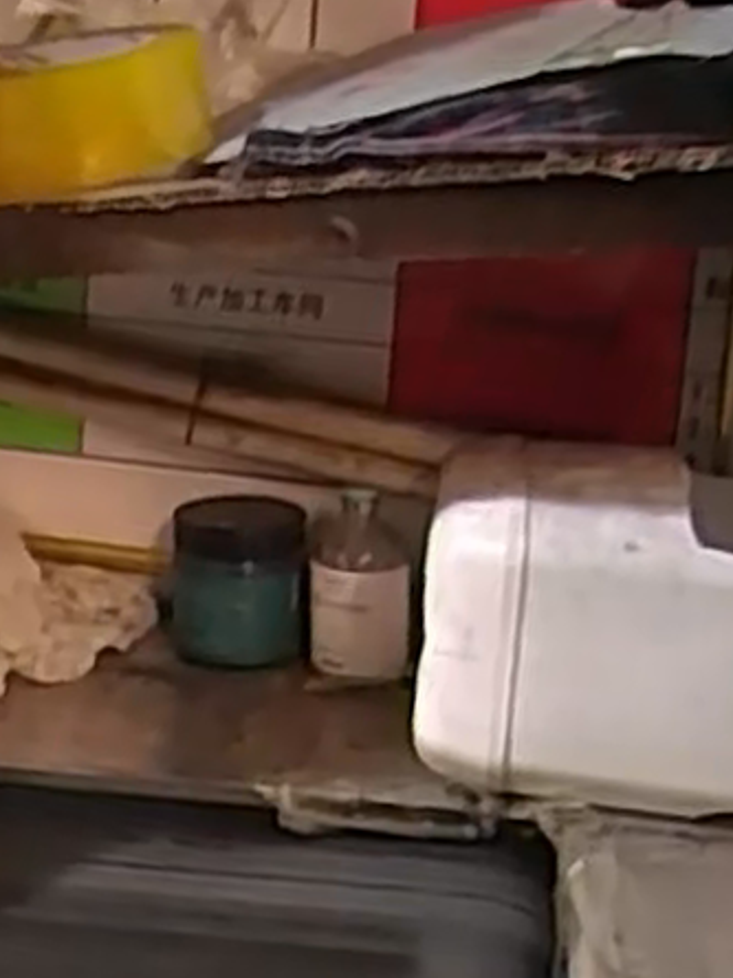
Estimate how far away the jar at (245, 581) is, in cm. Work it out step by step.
Edges: (237, 495), (237, 669)
True size ≈ 9.5 cm
Size in pixels = 669 - 495 = 174 px
Focal length ≈ 1620 px
Depth = focal length × true size / size in pixels = 1620 × 9.5 / 174 = 88.4 cm
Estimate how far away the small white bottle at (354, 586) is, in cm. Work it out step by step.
Edges: (360, 488), (360, 683)
True size ≈ 10.2 cm
Size in pixels = 683 - 488 = 195 px
Depth = focal length × true size / size in pixels = 1620 × 10.2 / 195 = 84.7 cm
